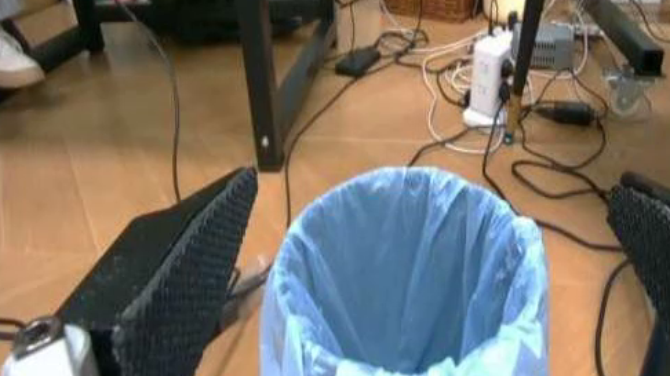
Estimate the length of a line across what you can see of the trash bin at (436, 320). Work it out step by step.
Physical span ≈ 23.2 cm
Edges: (259, 319), (547, 322)
Apparent span = √((547 - 259)² + (322 - 319)²) = 288 px
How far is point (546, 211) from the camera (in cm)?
86.7
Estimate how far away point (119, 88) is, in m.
1.382
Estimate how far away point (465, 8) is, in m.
1.783
